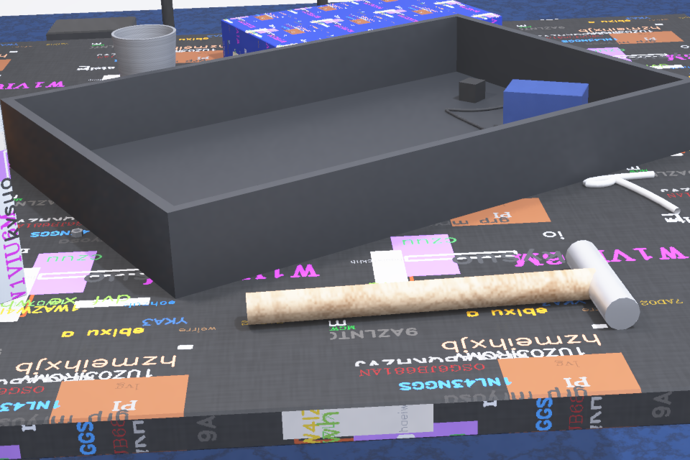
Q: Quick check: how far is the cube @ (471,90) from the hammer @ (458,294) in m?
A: approx. 0.56 m
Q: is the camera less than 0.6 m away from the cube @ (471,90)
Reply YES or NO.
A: NO
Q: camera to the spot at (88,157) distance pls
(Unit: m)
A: approx. 1.10 m
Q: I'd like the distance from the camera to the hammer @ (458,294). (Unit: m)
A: approx. 0.95 m
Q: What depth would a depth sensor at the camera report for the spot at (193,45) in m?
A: approx. 1.78 m
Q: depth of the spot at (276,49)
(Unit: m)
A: approx. 1.44 m
